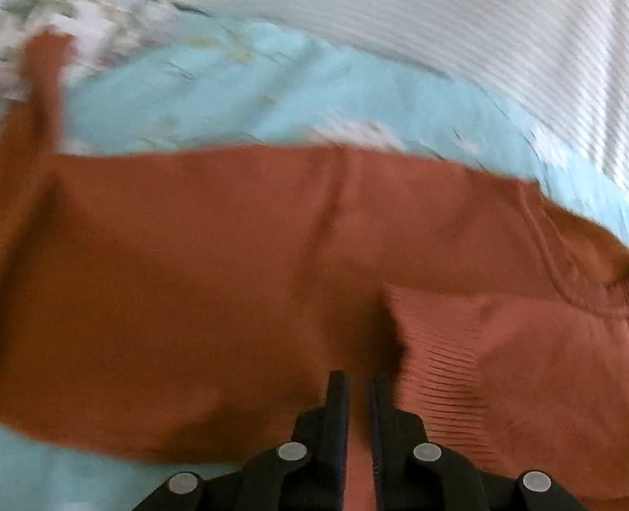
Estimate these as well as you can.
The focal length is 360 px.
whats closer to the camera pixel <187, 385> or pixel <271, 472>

Pixel <271, 472>

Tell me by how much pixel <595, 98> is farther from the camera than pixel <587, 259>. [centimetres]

6.0 cm

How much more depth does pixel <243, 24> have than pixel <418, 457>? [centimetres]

26.0 cm

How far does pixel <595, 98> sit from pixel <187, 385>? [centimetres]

47.8 cm

